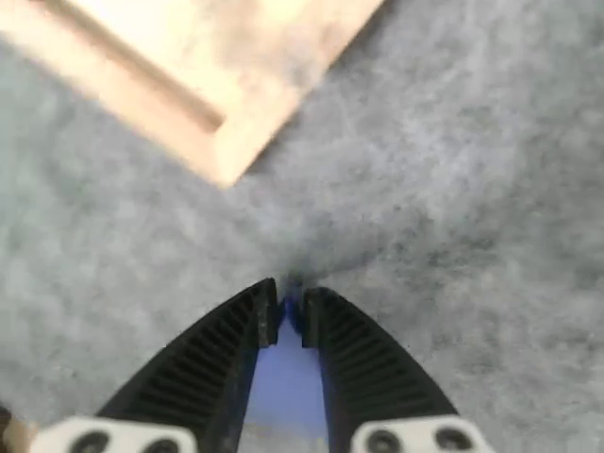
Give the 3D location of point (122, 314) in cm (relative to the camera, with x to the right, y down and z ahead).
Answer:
(-5.9, 2.8, 13.4)

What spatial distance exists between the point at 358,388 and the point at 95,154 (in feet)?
0.283

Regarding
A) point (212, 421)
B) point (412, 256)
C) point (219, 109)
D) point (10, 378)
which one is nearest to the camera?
point (212, 421)

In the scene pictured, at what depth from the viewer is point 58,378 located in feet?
0.488

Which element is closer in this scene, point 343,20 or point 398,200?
point 343,20

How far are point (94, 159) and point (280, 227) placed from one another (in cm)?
5.1

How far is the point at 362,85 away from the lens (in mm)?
100

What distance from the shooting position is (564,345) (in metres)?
0.134

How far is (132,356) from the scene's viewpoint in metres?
0.142

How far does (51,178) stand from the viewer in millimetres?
114

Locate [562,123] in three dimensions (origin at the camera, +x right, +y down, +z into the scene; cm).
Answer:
(6.1, -2.5, 10.3)

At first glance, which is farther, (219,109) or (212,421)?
(219,109)

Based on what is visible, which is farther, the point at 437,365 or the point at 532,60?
the point at 437,365

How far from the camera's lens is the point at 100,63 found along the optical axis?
9.2 cm

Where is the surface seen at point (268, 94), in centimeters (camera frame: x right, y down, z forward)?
(-0.9, -2.9, 9.5)

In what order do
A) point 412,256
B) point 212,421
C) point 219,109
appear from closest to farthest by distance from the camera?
point 212,421, point 219,109, point 412,256

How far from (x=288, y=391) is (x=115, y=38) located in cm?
11.4

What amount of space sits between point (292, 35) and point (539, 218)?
3.13 inches

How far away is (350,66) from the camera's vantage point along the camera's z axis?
98mm

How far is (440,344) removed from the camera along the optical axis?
13.5cm

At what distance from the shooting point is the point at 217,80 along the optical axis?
0.319ft

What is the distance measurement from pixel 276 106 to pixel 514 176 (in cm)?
6.3

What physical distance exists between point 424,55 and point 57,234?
0.109 meters
